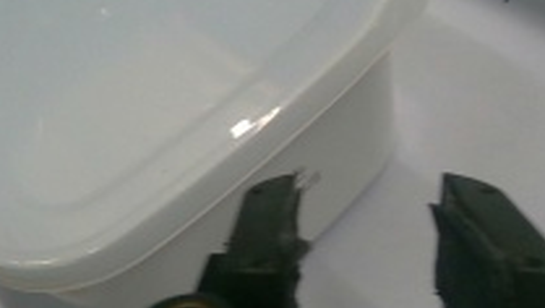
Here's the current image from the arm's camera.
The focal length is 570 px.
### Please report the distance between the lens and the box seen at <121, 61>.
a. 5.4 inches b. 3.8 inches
a

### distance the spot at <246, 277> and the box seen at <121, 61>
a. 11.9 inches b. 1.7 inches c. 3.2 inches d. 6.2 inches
c

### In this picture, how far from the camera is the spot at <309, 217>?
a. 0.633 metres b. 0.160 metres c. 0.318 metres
b

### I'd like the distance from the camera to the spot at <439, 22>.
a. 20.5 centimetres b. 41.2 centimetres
a

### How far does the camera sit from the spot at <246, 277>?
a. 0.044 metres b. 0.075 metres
b

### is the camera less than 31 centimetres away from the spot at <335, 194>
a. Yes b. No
a

